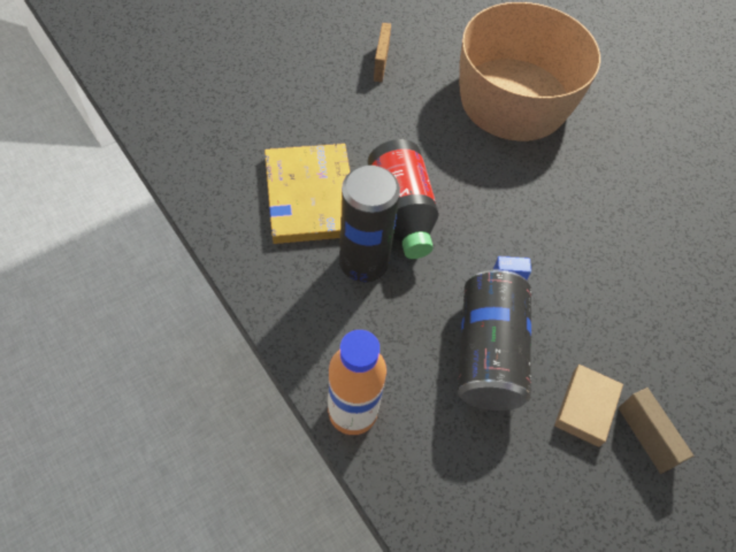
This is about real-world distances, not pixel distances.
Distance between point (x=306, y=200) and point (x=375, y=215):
0.159 m
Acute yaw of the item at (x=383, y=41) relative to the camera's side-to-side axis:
82 degrees
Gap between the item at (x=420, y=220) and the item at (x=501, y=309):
0.052 m
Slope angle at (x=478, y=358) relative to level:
38 degrees
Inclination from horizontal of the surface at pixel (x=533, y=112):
85 degrees
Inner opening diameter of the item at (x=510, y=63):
0.159 m
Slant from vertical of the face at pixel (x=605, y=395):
90 degrees
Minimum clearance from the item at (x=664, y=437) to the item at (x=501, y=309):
0.095 m
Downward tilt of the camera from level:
60 degrees
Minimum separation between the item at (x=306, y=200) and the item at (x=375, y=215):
0.008 m
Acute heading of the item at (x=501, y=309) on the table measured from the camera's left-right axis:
83 degrees
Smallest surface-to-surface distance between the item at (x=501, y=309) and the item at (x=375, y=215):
0.082 m
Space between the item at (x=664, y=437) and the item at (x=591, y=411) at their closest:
0.006 m
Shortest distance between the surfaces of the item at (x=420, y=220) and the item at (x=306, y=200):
0.022 m
